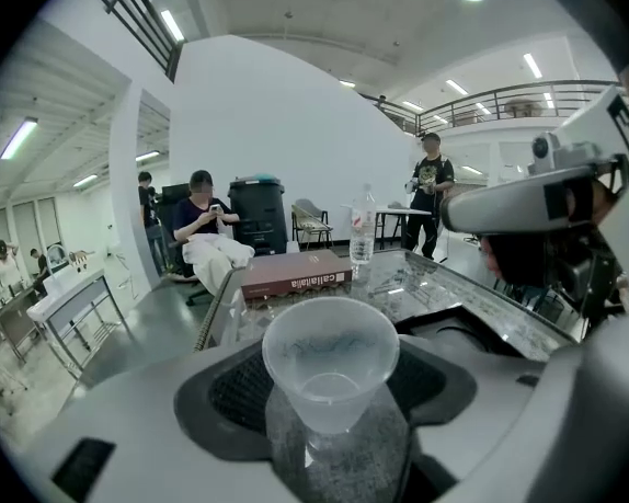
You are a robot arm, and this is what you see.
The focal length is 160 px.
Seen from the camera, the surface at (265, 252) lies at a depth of 1.79 meters.
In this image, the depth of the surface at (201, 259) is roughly 0.93 meters.
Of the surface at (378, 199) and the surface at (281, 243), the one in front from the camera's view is the surface at (281, 243).
